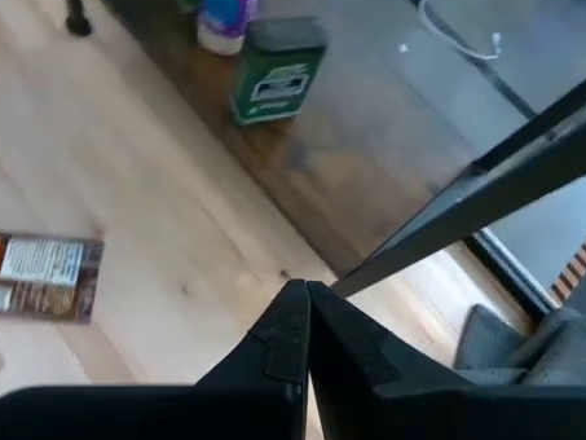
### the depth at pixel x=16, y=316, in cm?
34.3 cm

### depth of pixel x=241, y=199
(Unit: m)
0.452 m

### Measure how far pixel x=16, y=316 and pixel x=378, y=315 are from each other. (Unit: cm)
34.7 cm

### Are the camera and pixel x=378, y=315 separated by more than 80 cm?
nope

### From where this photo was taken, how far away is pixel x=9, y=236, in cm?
36.1 cm

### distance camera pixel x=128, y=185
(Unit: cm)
42.2 cm

